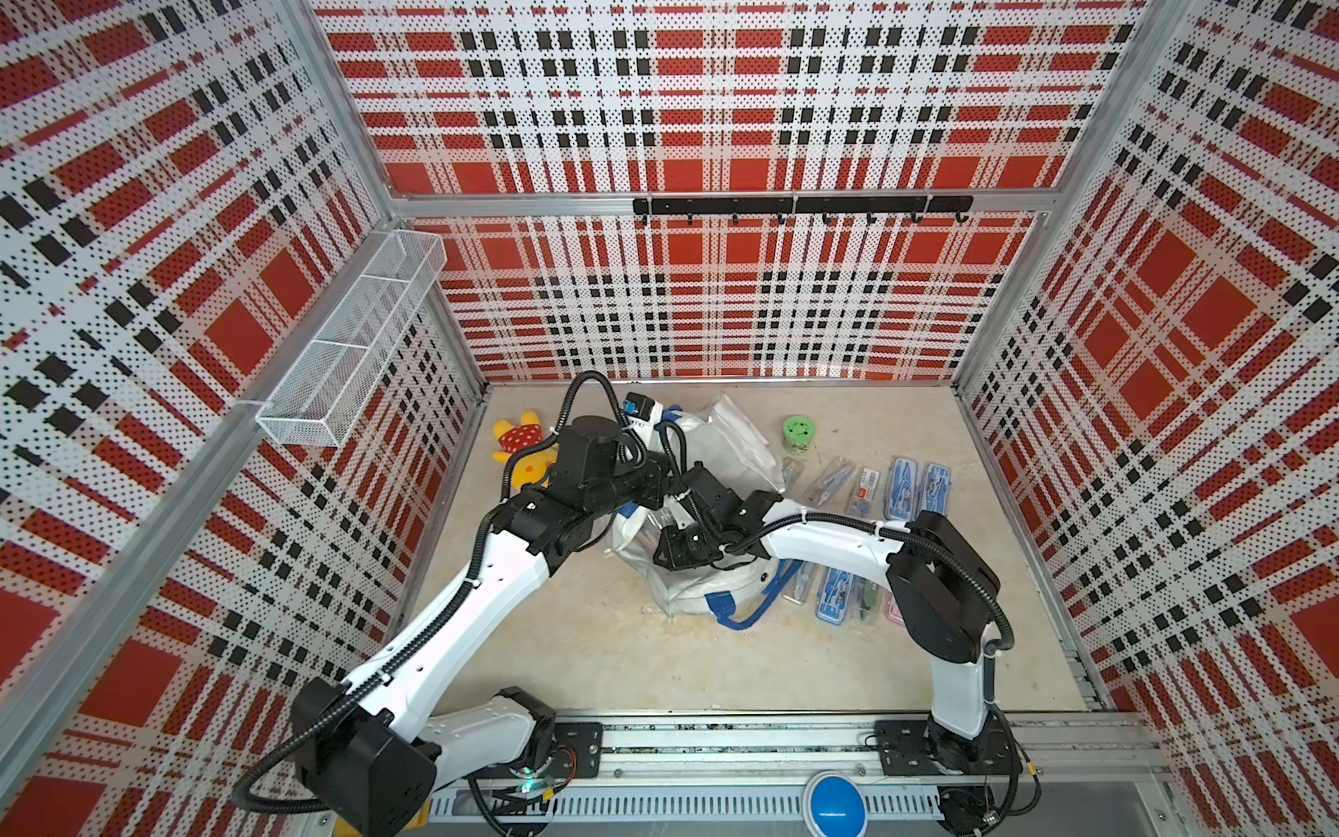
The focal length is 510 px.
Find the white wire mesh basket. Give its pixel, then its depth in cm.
(318, 400), 69.5 cm
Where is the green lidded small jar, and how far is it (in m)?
(798, 430), 1.083 m
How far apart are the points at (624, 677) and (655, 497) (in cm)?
35.3
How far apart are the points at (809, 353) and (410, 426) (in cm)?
88.9
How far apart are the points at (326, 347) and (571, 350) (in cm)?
54.4
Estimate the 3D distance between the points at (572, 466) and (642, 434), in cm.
13.3
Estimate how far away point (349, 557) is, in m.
0.82
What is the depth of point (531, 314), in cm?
113.3
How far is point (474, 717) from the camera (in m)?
0.56
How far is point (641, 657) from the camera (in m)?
0.84
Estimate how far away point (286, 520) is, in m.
0.70
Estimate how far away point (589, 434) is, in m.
0.55
